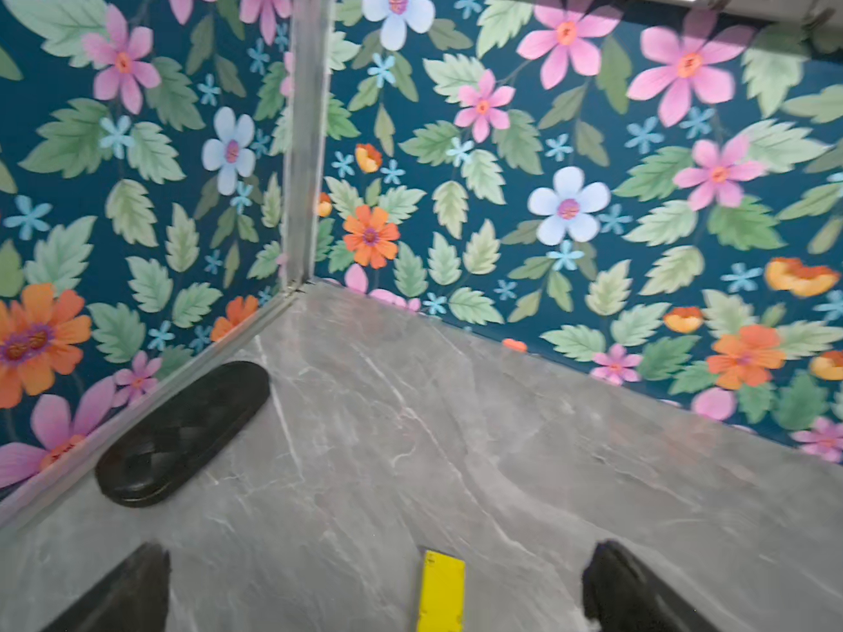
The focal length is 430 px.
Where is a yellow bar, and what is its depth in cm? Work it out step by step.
Position in the image: (436, 625)
Edge pixels: (416, 626), (463, 627)
Apparent span = sqrt((463 - 416)^2 + (627 - 626)^2) = 47 px
True span: about 3.0 cm
Distance = focal length * true span / apparent span = 430 * 3.0 / 47 = 27.4 cm
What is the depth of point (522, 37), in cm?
46.3
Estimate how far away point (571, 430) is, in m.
0.471
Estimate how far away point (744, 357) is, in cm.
51.1
